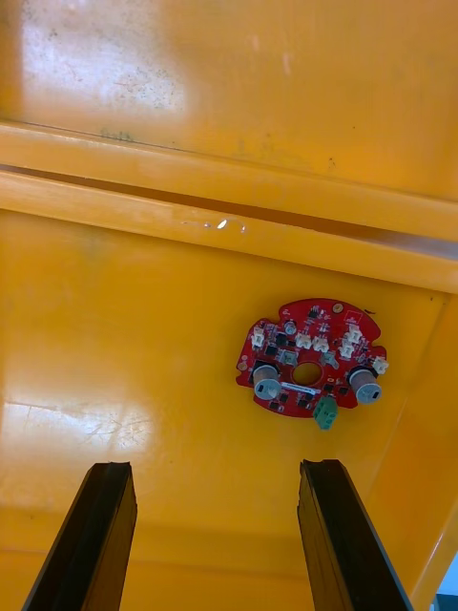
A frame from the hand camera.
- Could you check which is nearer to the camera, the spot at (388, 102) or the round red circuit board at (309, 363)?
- the spot at (388, 102)
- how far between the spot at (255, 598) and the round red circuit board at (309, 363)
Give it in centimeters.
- roughly 21 centimeters
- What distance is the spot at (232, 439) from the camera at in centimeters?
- roughly 27 centimeters
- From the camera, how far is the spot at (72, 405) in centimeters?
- roughly 25 centimeters
